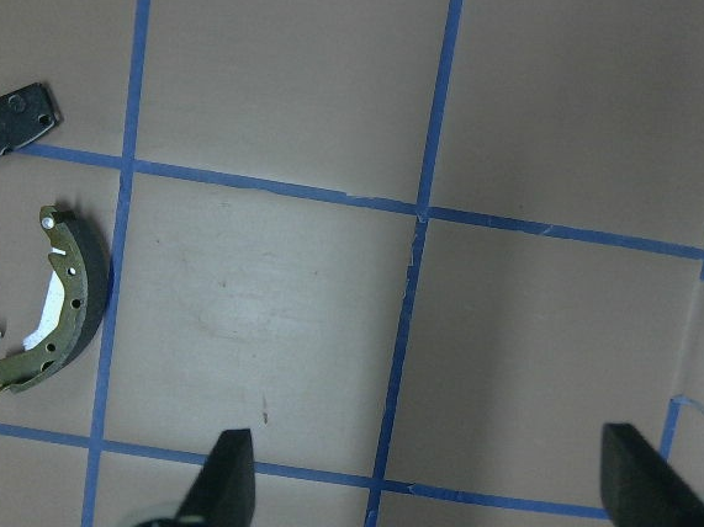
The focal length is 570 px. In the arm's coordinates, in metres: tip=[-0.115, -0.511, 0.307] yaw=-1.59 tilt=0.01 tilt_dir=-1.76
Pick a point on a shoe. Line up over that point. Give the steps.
Shoe: at (90, 286)
Spot straight below the gripper: (389, 262)
Error right in the picture ≈ -0.233 m
Error up in the picture ≈ -0.012 m
Picture right, in the arm's axes = (cos(yaw), sin(yaw)) = (cos(-1.59), sin(-1.59)) = (-0.019, -1.000)
Picture up, in the arm's axes = (-sin(yaw), cos(yaw)) = (1.000, -0.019)
Move = error right × picture right + error up × picture up = -0.233 × (-0.019, -1.000) + (-0.012) × (1.000, -0.019) = (-0.008, 0.233) m
New position = tip + move = (-0.115, -0.511) + (-0.008, 0.233) = (-0.123, -0.278) m
Distance to move = √((-0.008)² + 0.233²) = 0.233 m
Already lined up (within 0.02 m)? 0.233 ≥ 0.02, so no
